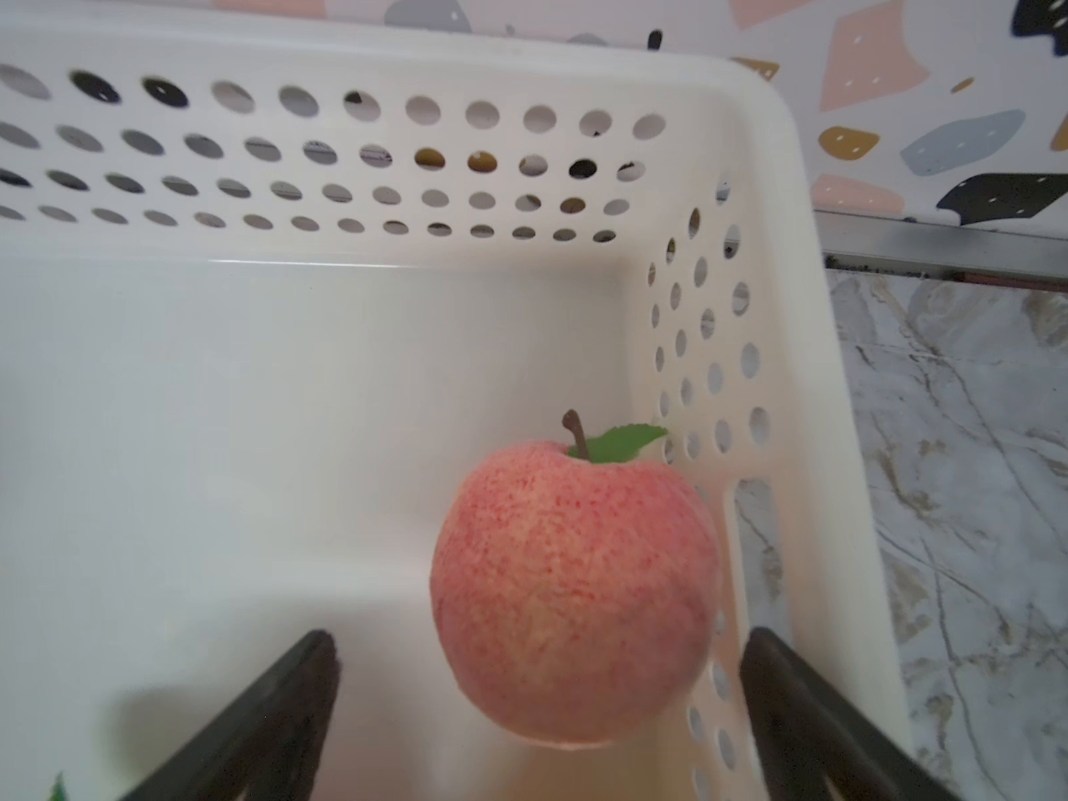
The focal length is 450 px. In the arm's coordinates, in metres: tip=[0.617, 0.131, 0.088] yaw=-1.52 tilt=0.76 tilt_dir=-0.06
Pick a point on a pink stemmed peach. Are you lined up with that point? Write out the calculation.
Pink stemmed peach: pixel (573, 590)
Spot straight below the gripper: (542, 654)
Offset right in the picture ≈ 0.005 m
Offset up in the picture ≈ 0.013 m
Picture right, in the arm's axes = (cos(yaw), sin(yaw)) = (cos(-1.52), sin(-1.52)) = (0.051, -0.999)
Picture up, in the arm's axes = (-sin(yaw), cos(yaw)) = (0.999, 0.051)
Move = offset right × picture right + offset up × picture up = 0.005 × (0.051, -0.999) + 0.013 × (0.999, 0.051) = (0.013, -0.004) m
Goal = tip + move = (0.617, 0.131) + (0.013, -0.004) = (0.630, 0.127) m
Length of the move = √(0.013² + (-0.004)²) = 0.014 m
Lined up (within 0.02 m)? 0.014 < 0.02, so yes
